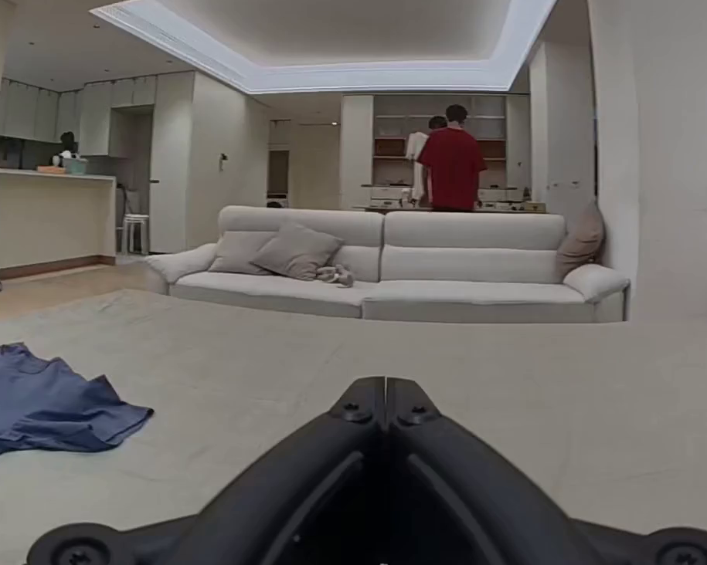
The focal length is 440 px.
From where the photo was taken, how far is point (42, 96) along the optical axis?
517.4 cm

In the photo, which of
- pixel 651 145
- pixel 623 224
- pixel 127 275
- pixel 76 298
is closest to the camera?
pixel 651 145

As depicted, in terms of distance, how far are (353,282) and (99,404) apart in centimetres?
188.2

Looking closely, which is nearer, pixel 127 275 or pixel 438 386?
pixel 438 386

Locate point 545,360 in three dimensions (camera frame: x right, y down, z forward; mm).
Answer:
(432, 192, 941)

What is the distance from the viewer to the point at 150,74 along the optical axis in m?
4.82

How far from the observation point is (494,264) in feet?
8.26

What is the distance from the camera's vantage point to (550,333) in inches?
45.10

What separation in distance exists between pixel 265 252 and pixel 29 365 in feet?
6.28

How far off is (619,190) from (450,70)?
4.03 metres

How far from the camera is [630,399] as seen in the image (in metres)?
0.69

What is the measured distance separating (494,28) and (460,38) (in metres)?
0.46

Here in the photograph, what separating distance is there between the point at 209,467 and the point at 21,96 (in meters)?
6.87

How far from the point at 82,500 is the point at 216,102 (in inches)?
226.12

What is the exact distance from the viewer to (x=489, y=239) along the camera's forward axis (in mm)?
2586

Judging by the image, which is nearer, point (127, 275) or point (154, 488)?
point (154, 488)

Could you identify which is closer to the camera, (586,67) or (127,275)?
(586,67)

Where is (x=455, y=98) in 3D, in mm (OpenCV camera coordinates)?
(1451, -2600, 5730)

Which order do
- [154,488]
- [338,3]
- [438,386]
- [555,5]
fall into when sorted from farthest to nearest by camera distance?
[338,3], [555,5], [438,386], [154,488]

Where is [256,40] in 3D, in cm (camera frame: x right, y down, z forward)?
(-119.3, -275.1, 447.6)

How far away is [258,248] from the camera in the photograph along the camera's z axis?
8.814 feet

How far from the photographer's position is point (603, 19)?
1870 millimetres

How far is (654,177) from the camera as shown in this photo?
66.72 inches
